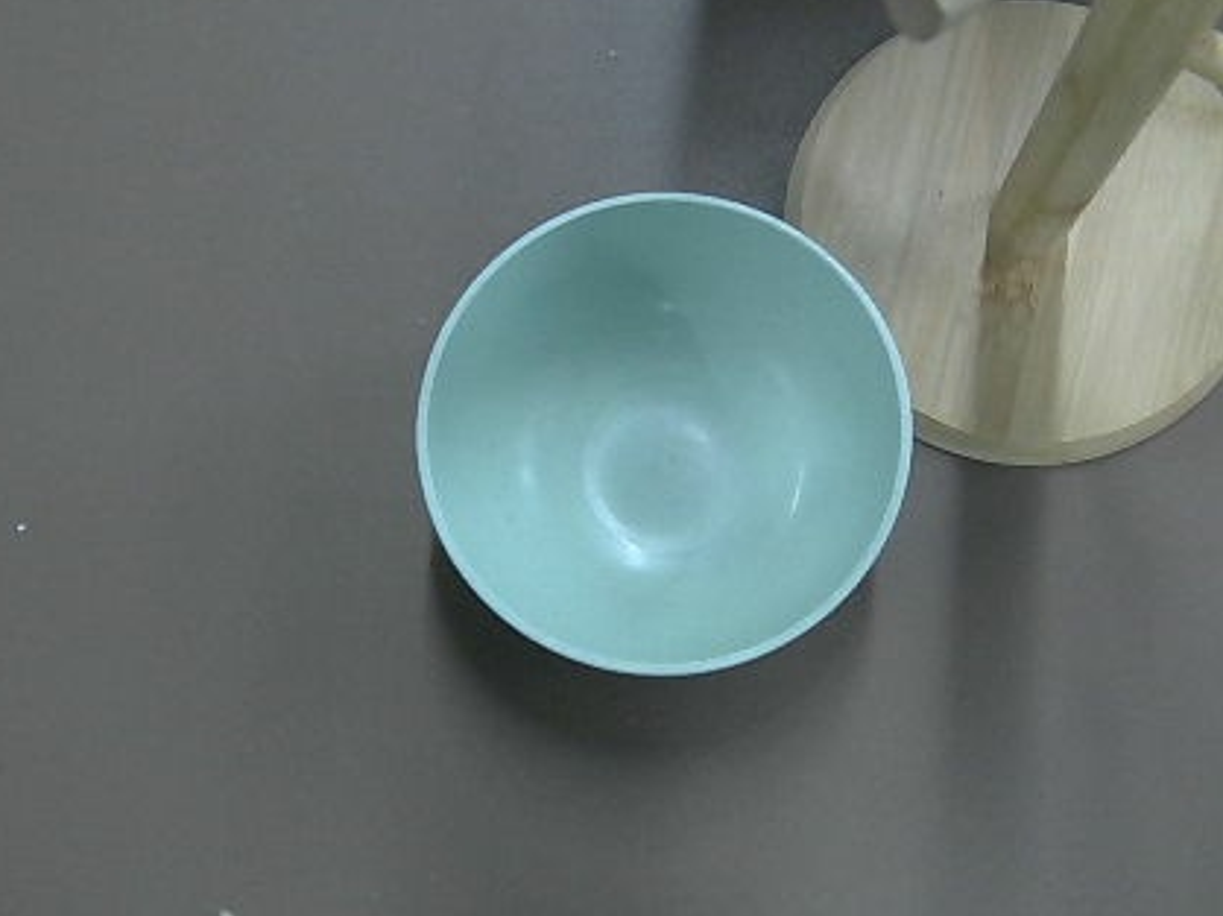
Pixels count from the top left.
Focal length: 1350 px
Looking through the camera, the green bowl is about 0.414 meters away.
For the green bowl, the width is 0.133 meters.
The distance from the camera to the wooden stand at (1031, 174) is 0.366 meters.
